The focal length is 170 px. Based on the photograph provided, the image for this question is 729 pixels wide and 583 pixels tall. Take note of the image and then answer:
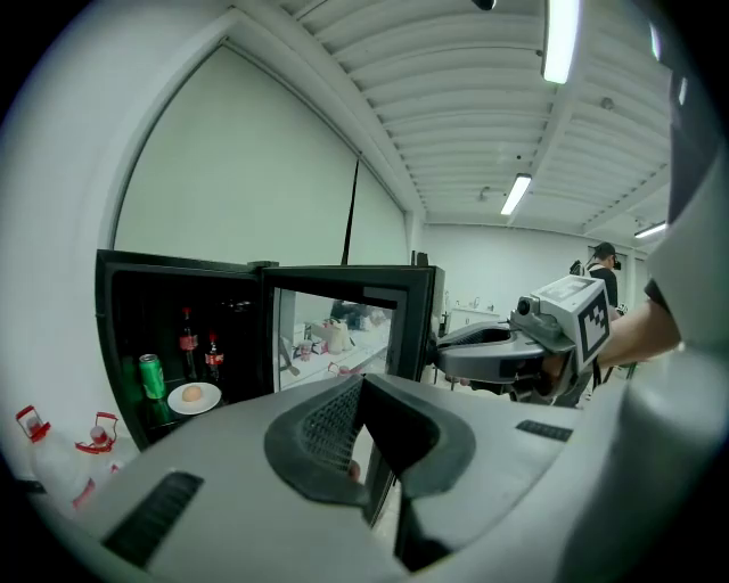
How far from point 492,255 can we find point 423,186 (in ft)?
7.154

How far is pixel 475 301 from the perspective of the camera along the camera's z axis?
339.5 cm

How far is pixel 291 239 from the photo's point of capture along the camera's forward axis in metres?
1.233

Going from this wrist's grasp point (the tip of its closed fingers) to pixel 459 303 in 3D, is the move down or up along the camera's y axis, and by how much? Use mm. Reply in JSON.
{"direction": "down", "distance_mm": 232}

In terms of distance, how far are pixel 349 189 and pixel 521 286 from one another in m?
3.924

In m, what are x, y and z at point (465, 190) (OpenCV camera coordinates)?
(1.867, -1.837, 2.619)

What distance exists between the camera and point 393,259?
2.978 metres

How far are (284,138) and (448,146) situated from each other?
1984 millimetres

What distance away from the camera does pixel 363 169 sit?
6.193 feet

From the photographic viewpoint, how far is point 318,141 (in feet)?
4.043

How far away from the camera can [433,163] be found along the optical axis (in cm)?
211.0

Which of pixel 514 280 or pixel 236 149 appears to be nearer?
pixel 236 149

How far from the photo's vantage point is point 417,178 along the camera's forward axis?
2569mm

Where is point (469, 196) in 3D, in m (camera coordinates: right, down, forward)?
(2.043, -1.815, 2.749)

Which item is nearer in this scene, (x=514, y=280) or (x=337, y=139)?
(x=337, y=139)

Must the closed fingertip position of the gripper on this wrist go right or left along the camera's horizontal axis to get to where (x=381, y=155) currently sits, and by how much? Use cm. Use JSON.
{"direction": "right", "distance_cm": 20.9}

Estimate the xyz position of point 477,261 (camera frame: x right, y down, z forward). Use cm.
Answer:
(257.0, -66.3, 342.0)

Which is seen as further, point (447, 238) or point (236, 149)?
point (447, 238)

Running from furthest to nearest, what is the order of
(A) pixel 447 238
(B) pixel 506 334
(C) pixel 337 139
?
(A) pixel 447 238
(C) pixel 337 139
(B) pixel 506 334

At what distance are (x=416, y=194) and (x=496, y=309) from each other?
2.947m

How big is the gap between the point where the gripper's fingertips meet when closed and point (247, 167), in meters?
1.295

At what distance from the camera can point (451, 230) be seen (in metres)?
3.703

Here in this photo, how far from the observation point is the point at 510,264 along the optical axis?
3089 mm

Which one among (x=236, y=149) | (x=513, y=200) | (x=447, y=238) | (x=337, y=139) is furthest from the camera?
(x=447, y=238)

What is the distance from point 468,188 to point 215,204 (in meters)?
3.510

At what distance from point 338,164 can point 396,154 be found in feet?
3.521

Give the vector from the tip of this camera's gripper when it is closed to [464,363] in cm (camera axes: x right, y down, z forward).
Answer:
(7.6, 0.7, 1.5)
